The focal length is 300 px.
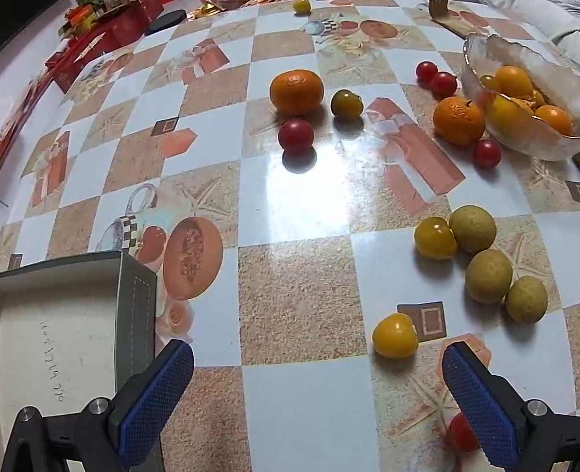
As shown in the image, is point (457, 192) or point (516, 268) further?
point (457, 192)

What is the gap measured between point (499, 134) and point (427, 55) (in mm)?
132

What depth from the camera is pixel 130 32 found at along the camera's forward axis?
5.306ft

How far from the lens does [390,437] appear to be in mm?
114

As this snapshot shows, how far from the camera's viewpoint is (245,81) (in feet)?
0.81

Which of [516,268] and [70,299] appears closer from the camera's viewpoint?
[516,268]

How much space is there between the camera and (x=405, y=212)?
0.17m

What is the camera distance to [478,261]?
125 mm

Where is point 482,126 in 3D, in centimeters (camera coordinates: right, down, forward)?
(12.7, -7.6, 16.1)

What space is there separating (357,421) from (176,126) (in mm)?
251

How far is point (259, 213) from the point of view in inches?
7.07

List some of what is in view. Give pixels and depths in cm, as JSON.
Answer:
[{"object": "yellow tomato", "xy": [394, 335], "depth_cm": 12.2}, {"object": "greenish tomato", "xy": [346, 103], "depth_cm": 18.9}, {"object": "red cherry tomato", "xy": [296, 136], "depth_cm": 18.2}, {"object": "mandarin", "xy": [296, 91], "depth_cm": 18.9}]

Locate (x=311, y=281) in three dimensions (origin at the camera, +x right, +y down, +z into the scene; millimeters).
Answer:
(11, 24, 156)

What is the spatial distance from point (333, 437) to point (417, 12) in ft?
1.48

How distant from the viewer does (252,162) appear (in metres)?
0.20

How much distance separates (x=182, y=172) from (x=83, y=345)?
0.14 metres

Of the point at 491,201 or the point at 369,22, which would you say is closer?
the point at 491,201

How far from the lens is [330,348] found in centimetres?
13.9
